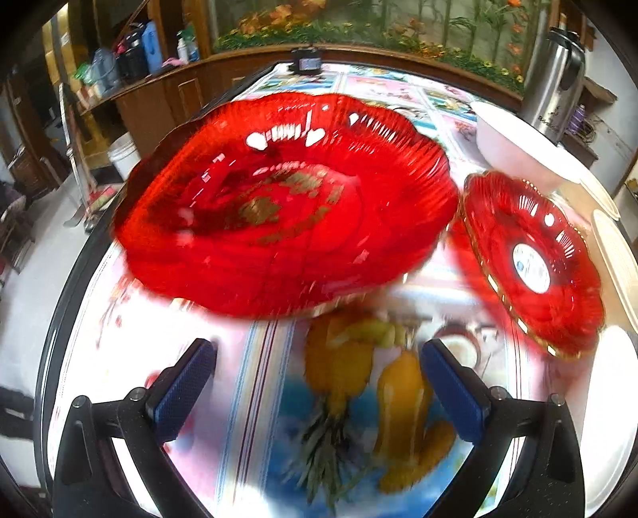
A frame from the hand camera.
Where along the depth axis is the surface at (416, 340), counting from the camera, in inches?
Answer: Roughly 4.5 inches.
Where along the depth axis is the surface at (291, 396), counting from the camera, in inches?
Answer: Roughly 4.0 inches.
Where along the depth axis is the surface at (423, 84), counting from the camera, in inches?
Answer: Roughly 14.6 inches.
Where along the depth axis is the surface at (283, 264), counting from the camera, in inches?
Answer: Roughly 5.5 inches.
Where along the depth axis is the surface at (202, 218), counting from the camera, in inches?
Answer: Roughly 6.2 inches.
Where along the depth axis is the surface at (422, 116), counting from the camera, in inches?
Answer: Roughly 10.4 inches.
